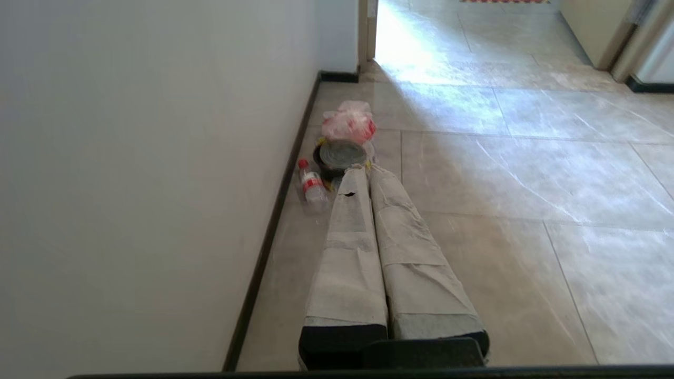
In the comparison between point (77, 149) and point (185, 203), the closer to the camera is point (77, 149).
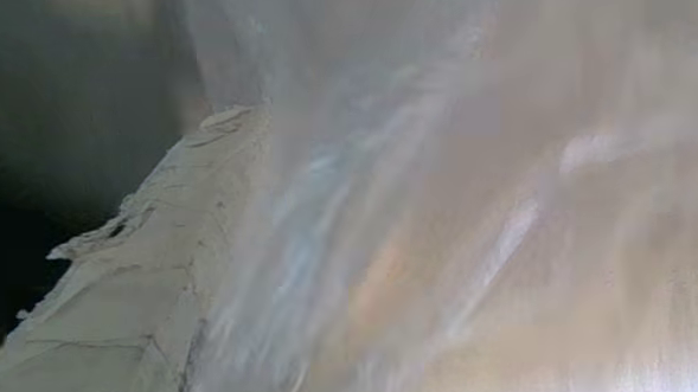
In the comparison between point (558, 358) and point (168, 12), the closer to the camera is point (168, 12).
